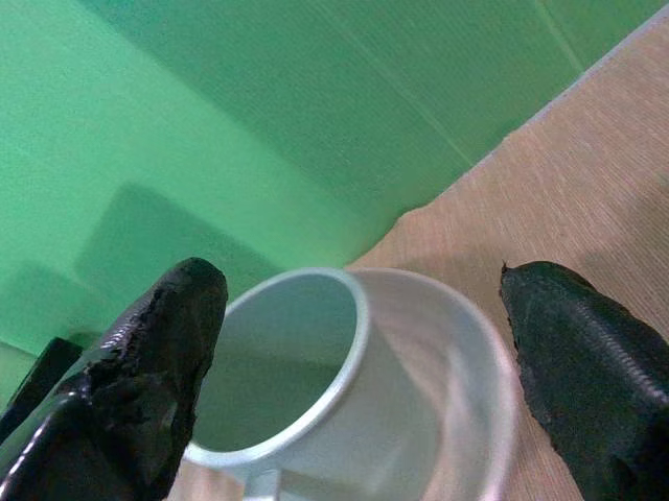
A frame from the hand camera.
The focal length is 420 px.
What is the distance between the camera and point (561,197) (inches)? 9.0 in
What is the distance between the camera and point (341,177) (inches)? 11.5 in
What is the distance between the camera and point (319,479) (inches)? 6.1 in
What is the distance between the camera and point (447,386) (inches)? 7.7 in
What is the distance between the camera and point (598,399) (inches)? 2.6 in
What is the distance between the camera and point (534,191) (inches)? 9.6 in
